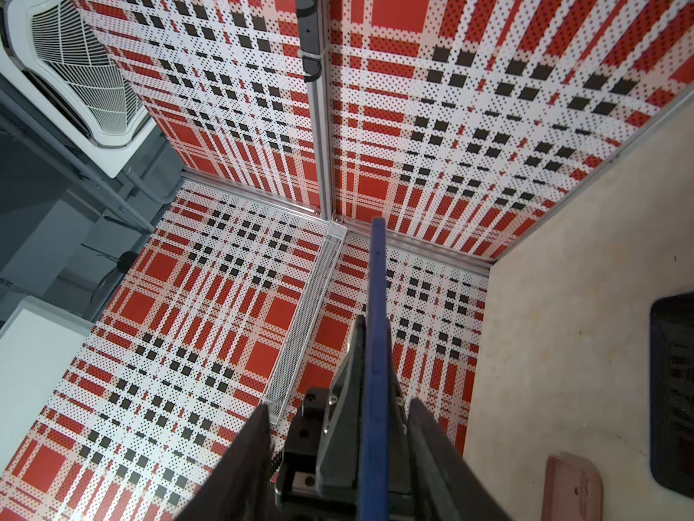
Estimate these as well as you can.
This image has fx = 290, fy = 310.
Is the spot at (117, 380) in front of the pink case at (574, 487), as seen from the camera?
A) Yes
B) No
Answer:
B) No
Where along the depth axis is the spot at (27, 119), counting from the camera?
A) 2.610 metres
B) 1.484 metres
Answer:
B) 1.484 metres
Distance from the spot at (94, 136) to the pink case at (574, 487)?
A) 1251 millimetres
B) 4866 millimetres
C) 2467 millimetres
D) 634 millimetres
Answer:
C) 2467 millimetres
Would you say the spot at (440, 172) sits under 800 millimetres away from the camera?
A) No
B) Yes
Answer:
B) Yes
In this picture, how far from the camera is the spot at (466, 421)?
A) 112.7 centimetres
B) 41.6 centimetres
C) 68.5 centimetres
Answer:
C) 68.5 centimetres
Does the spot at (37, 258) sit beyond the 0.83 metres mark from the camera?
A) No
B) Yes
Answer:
B) Yes
